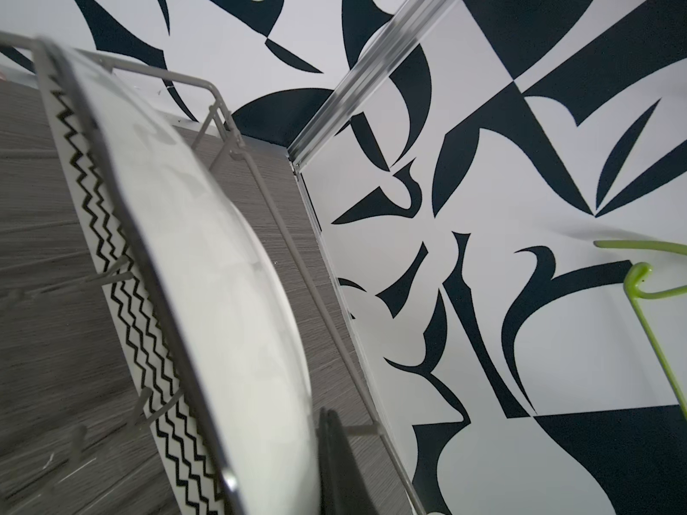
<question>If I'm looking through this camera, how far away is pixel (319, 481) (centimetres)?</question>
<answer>I'd say 6.6 cm.</answer>
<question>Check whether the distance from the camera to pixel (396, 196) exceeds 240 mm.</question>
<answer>Yes</answer>
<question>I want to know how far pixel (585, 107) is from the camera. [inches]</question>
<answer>Its depth is about 12.5 in.</answer>
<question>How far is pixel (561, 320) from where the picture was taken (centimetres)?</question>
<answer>I'd say 33.6 cm.</answer>
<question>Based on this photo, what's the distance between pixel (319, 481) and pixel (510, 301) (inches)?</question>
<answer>Looks like 14.0 in.</answer>
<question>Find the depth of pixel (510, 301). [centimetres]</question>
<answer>Approximately 36.3 cm.</answer>
